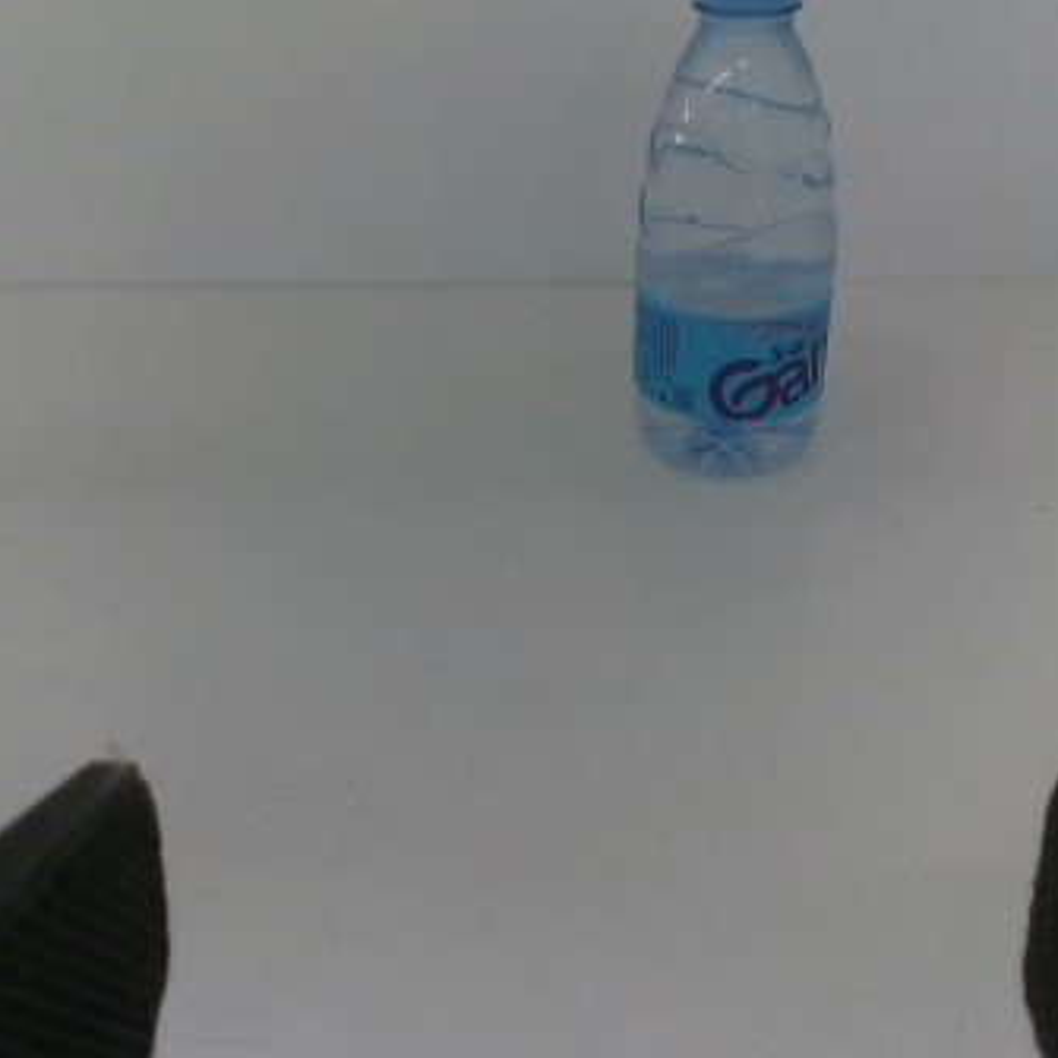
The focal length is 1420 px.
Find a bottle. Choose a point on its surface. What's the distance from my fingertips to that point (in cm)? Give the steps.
Where the fingertips would meet: at (592, 882), depth ≈ 11.9 cm
Bottle: at (737, 232), depth ≈ 44.0 cm
Ahead = object depth - fingertip depth = 44.0 - 11.9 = 32.1 cm
Right of the fingertips ≈ 6.5 cm
Down from the fingertips ≈ -11.4 cm
Distance = √(ahead² + right² + down²) = √(32.1² + 6.5² + (-11.4)²) = 34.7 cm
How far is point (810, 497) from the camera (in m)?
0.472
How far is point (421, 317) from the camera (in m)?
0.602
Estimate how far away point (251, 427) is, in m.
0.521
